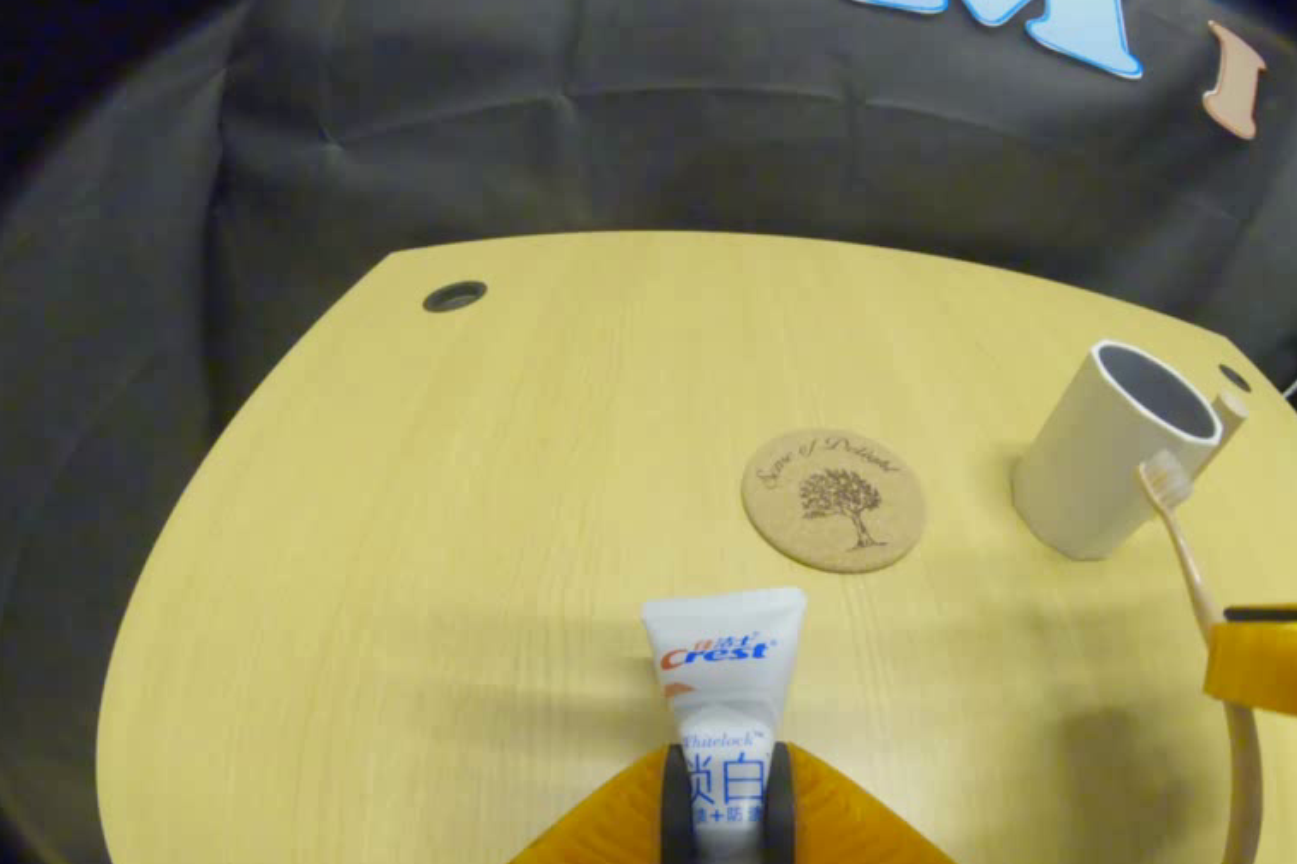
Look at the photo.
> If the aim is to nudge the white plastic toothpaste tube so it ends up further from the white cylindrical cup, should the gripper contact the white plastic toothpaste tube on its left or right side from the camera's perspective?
Right.
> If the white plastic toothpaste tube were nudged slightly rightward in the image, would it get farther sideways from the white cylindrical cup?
No.
